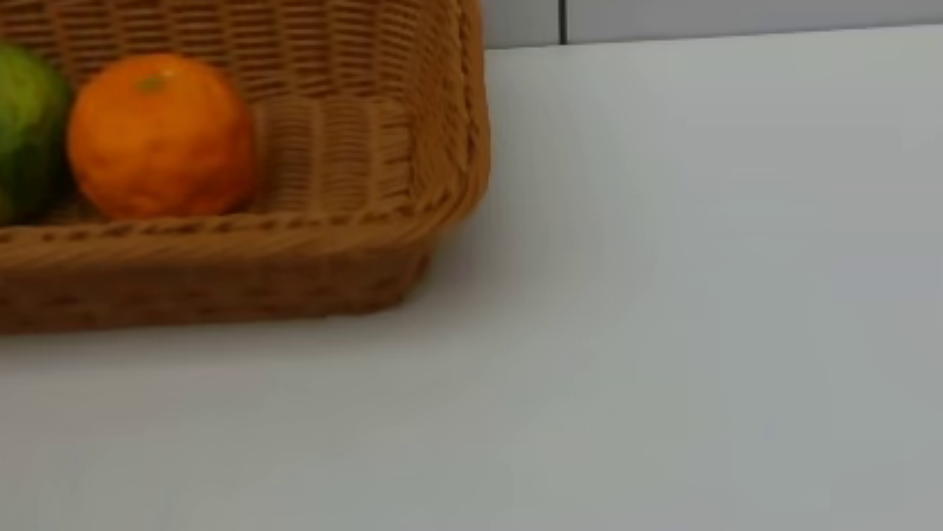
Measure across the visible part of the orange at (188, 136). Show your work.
Actual span ≈ 7.0 cm
Opposite edges: (68, 136), (253, 136)
Span in pixels = 253 - 68 = 185 px
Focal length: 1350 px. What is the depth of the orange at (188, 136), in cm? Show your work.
Distance from the camera = focal length × actual span / span in pixels = 1350 × 7.0 / 185 = 51.1 cm
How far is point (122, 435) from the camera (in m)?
0.51
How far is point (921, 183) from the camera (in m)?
0.59
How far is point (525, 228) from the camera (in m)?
0.58
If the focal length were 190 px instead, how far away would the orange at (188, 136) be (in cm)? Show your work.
Distance from the camera = focal length × actual span / span in pixels = 190 × 7.0 / 185 = 7.2 cm
